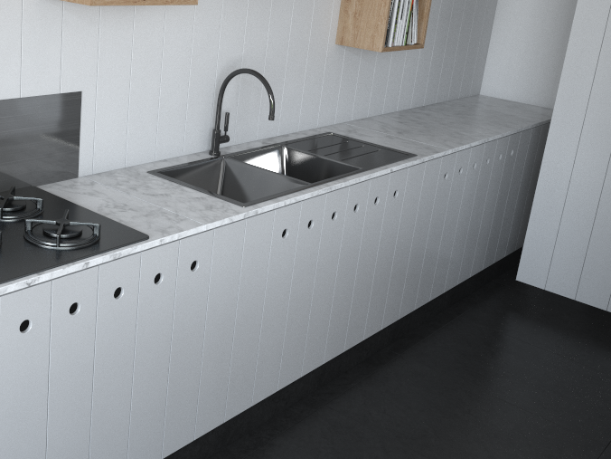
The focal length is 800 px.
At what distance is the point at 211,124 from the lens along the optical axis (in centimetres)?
314

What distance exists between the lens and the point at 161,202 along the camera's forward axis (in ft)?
8.24

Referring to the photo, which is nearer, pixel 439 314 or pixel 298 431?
pixel 298 431

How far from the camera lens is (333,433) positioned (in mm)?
3040

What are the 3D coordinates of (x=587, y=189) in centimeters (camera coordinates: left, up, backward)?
(-137, 20, -413)

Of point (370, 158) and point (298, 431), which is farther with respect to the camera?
point (370, 158)

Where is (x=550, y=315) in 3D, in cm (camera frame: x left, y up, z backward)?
(-125, -43, -433)

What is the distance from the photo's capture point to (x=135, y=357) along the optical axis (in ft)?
7.48

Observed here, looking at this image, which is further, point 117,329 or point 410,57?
point 410,57

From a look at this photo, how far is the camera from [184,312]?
2413 millimetres

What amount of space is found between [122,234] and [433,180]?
70.8 inches

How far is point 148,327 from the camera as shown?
2.29m

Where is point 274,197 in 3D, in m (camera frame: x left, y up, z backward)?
(0.11, 0.11, -2.69)

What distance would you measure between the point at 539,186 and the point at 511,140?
273 mm

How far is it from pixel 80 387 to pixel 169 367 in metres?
0.36

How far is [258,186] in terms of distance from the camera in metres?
2.99

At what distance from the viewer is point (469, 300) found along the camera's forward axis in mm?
4380

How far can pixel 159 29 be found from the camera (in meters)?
2.75

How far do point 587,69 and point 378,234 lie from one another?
1469 millimetres

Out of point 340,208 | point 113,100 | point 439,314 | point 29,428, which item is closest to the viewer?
point 29,428

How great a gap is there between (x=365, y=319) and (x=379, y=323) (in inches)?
5.8

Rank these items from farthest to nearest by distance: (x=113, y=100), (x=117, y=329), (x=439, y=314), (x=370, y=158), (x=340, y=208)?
(x=439, y=314)
(x=370, y=158)
(x=340, y=208)
(x=113, y=100)
(x=117, y=329)

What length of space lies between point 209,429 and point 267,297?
0.48m
